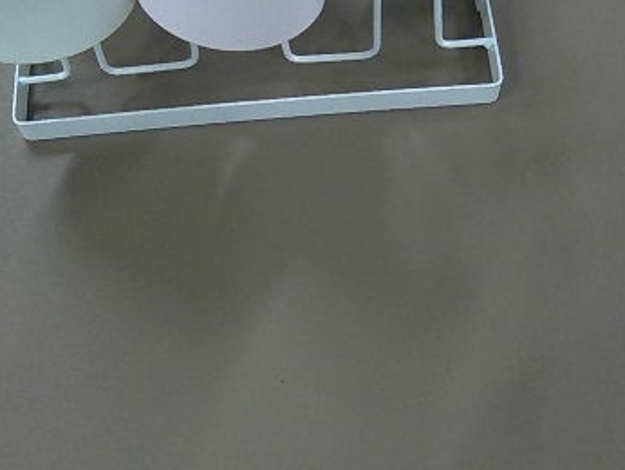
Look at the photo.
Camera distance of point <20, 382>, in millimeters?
The depth is 348 mm.
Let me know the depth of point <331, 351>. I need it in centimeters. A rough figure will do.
The depth is 35 cm.
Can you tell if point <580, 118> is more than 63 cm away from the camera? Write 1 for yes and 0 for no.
0
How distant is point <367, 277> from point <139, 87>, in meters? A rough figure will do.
Around 0.15 m, point to point.
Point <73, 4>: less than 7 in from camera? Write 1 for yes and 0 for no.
0
